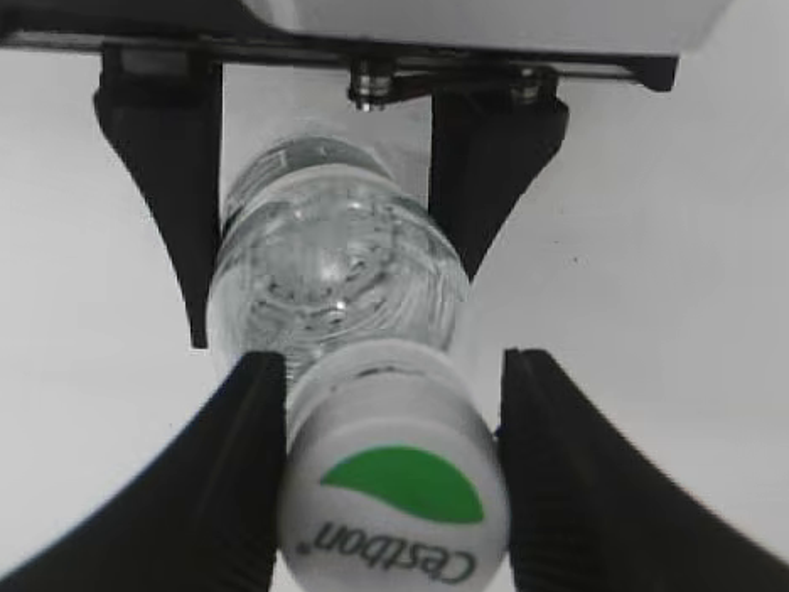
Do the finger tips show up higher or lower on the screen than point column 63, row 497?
higher
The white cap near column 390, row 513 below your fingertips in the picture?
yes
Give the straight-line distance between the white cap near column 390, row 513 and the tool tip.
1.9 centimeters
